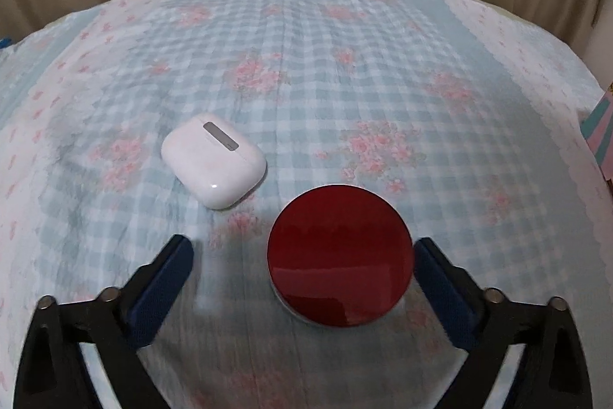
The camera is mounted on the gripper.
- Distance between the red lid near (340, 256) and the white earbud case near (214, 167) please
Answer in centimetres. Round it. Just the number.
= 8
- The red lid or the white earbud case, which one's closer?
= red lid
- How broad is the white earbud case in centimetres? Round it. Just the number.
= 4
